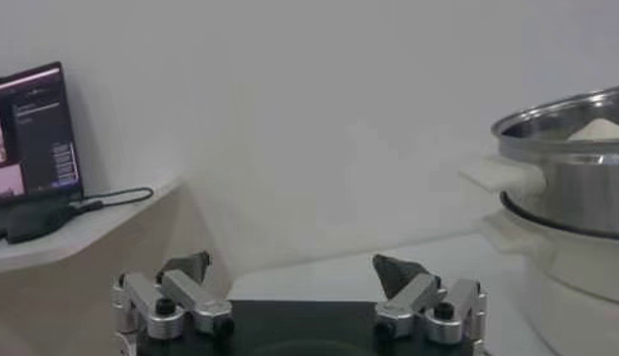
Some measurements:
Query: Give the depth of point (293, 30) relative to the camera.
Result: roughly 712 mm
Query: Let me know the depth of point (84, 108).
Result: roughly 781 mm
Query: Estimate depth: point (388, 176).
Result: roughly 741 mm
Query: Guess how far point (152, 107) is from the lens.
Result: roughly 765 mm
Query: What's the 3D distance point (388, 176) to point (107, 17)?
Result: roughly 590 mm
Query: What is the depth value of point (132, 163)?
Result: roughly 789 mm
Query: Say the depth of point (220, 176).
Result: roughly 775 mm
